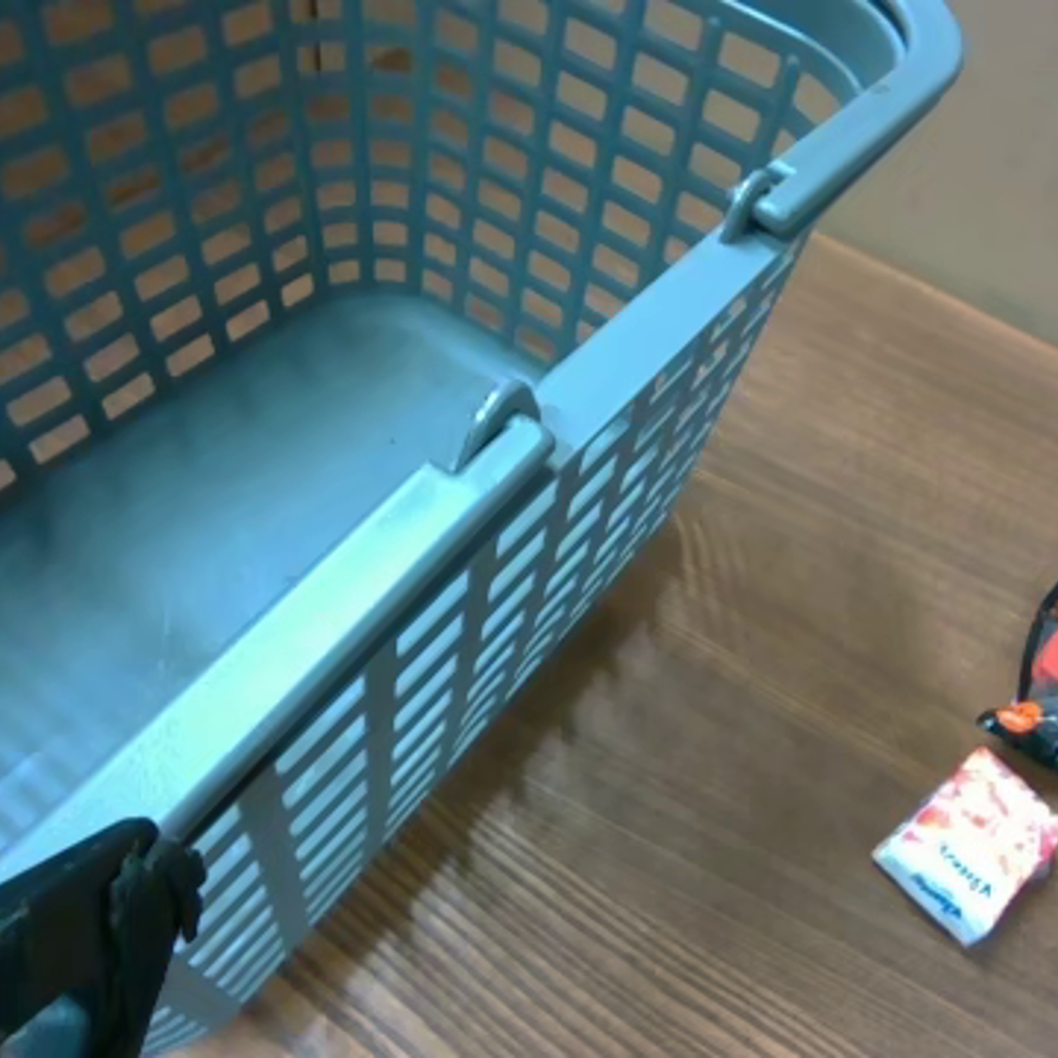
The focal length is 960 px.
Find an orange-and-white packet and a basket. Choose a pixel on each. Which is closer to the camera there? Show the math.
Orange-and-white packet: pixel (980, 839), depth ≈ 40.9 cm
Basket: pixel (248, 298), depth ≈ 48.3 cm
Depths: 40.9 < 48.3
Closer to the camera: orange-and-white packet
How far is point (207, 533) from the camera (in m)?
0.43
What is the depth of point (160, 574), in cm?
41.8
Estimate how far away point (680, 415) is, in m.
0.32
